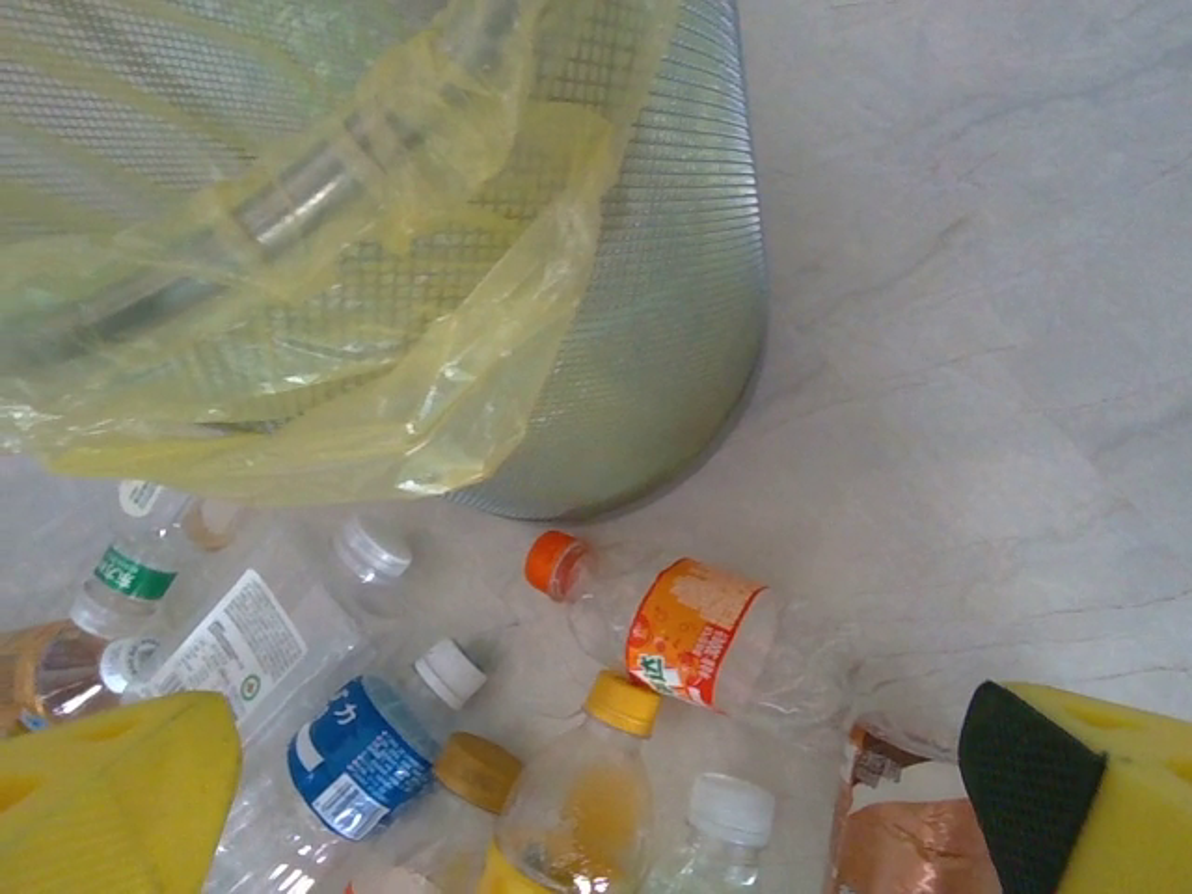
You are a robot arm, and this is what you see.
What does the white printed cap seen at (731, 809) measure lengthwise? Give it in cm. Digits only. 3.3
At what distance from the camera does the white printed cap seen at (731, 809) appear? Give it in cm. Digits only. 28.2
